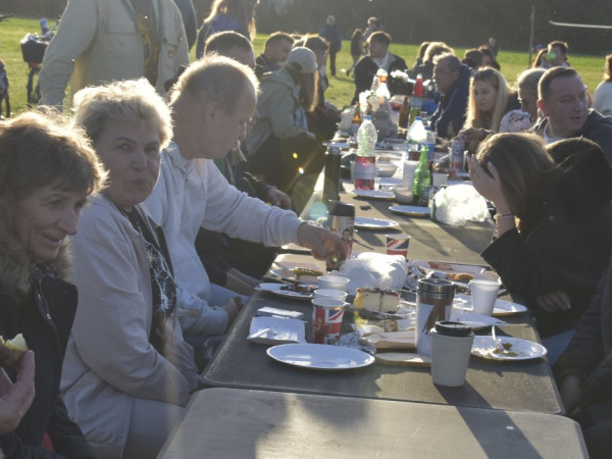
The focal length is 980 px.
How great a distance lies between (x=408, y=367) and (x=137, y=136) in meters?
1.14

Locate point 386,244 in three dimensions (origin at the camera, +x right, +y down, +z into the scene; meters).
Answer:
(0.36, 0.07, 4.37)

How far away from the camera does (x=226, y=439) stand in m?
2.16

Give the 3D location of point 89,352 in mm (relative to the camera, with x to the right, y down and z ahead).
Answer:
(-636, 361, 2887)

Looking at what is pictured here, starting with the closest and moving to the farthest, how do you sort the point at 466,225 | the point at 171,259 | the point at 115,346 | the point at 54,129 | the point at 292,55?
the point at 54,129
the point at 115,346
the point at 171,259
the point at 466,225
the point at 292,55

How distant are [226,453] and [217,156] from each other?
2214mm

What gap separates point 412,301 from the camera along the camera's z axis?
11.3 feet

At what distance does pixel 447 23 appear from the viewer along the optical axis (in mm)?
55396

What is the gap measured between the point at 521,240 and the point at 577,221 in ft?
0.96

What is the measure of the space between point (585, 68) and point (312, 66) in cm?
2697

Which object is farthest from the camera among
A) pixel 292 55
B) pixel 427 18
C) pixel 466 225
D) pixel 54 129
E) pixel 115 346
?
pixel 427 18

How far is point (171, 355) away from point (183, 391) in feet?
0.85

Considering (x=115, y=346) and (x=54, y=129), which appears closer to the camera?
(x=54, y=129)

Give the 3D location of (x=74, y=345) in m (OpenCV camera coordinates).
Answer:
(-0.68, 0.34, 2.90)

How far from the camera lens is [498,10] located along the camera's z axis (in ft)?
179

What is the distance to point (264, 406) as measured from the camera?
93.7 inches

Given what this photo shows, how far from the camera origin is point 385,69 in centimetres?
1446

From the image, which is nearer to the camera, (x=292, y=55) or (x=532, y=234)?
(x=532, y=234)

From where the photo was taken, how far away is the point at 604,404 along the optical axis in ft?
11.0

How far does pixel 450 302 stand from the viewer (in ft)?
9.09

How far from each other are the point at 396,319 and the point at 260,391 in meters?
0.80

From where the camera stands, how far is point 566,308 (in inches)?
154

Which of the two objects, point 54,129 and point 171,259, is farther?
point 171,259
